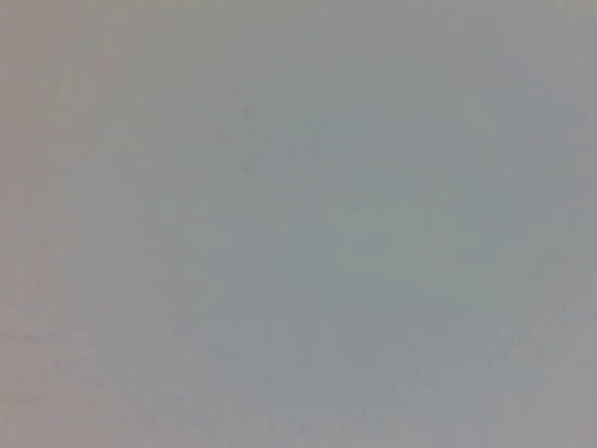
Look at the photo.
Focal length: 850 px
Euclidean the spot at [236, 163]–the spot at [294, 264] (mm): 44
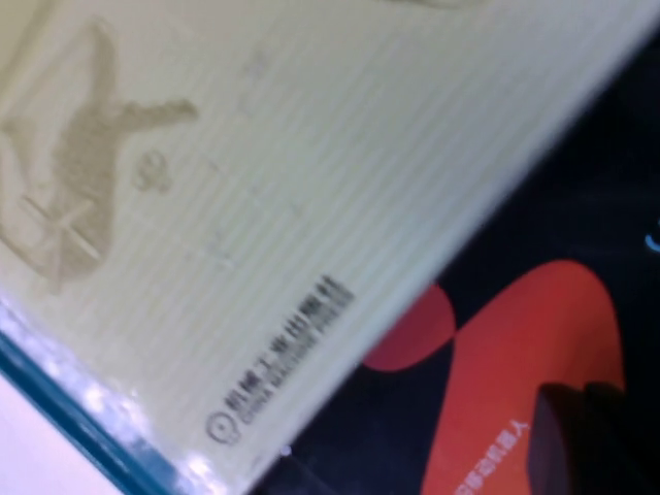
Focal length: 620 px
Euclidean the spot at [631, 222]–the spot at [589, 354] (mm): 28
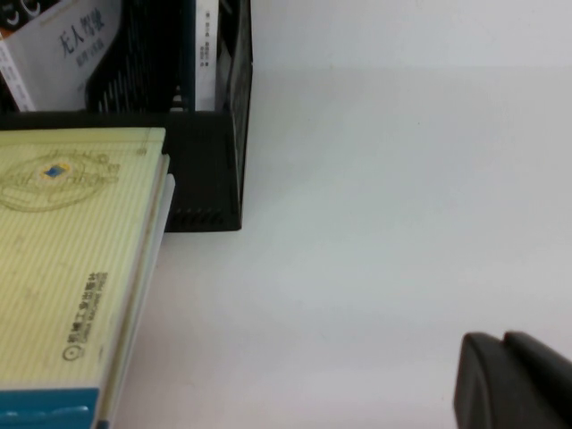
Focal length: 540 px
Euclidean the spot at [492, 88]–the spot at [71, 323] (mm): 473
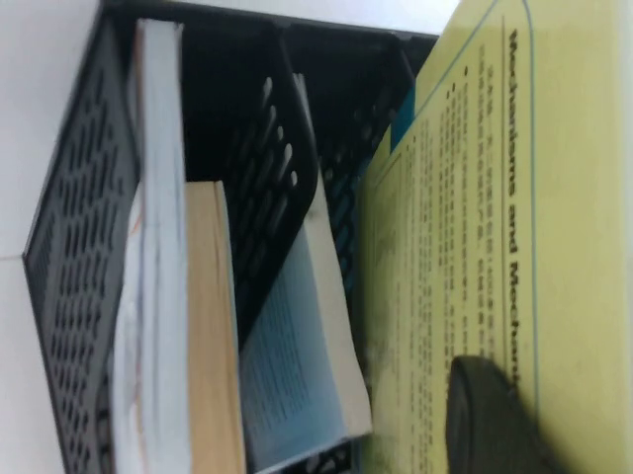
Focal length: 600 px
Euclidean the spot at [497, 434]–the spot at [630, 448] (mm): 16
